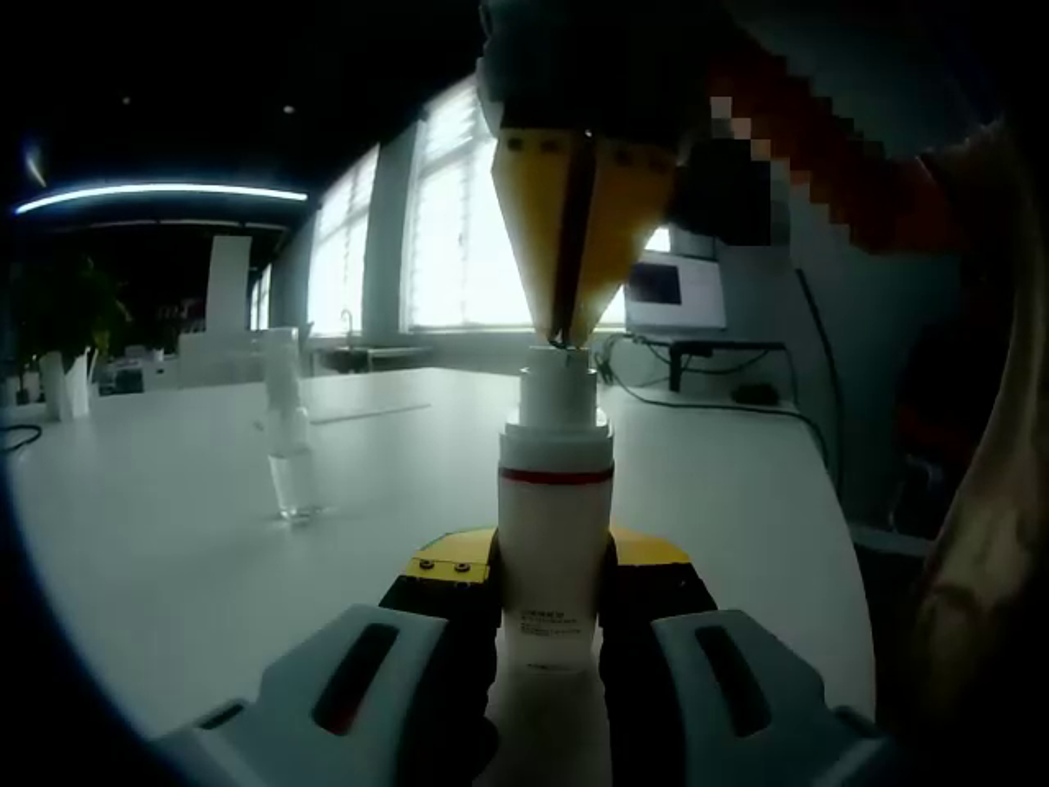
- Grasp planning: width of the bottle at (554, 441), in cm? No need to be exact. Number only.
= 3
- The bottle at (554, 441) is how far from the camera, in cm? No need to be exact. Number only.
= 8
